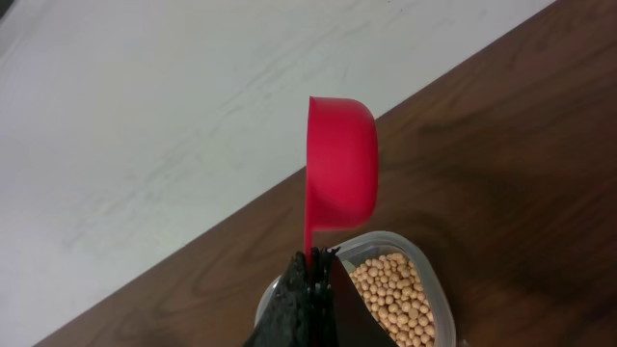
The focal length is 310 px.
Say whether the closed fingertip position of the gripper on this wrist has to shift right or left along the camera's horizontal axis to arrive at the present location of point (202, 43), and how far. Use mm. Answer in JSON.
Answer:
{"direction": "left", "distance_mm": 121}

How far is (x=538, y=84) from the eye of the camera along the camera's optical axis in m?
0.337

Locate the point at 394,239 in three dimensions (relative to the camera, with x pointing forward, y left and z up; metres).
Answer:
(0.246, -0.070, -0.053)

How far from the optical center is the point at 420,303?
0.742 ft

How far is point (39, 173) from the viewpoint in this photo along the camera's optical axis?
449 mm

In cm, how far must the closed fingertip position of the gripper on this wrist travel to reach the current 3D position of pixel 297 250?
31.8

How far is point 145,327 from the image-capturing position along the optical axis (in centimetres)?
51.1

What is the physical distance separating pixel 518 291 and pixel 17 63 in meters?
0.554

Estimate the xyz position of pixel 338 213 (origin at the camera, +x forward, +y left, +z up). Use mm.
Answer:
(97, -10, -13)

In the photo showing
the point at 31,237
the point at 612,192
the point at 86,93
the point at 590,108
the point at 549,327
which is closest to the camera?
the point at 549,327

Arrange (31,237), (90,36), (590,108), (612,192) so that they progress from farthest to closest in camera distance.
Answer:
(31,237) > (90,36) > (590,108) > (612,192)

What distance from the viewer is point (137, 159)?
45.4cm

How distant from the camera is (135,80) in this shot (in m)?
0.384

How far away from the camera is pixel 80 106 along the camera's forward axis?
0.395 meters

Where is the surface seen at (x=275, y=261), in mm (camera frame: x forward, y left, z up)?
(417, 40, -120)

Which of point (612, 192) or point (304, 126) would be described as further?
point (304, 126)

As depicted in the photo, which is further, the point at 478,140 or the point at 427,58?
the point at 427,58

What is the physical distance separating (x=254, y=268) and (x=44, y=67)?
13.91 inches

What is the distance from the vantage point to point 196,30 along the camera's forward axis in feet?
1.171

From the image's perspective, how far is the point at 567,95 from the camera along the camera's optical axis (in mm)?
309

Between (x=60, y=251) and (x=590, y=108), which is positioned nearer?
(x=590, y=108)

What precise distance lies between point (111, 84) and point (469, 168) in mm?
428

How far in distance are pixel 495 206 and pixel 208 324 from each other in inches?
14.91

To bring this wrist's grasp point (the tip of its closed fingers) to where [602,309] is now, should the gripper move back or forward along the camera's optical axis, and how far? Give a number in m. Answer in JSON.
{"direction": "forward", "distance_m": 0.113}

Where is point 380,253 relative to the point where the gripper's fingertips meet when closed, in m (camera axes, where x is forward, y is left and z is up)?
(0.169, -0.063, -0.033)

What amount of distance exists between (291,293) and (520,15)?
479 mm

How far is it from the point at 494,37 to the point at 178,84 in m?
0.414
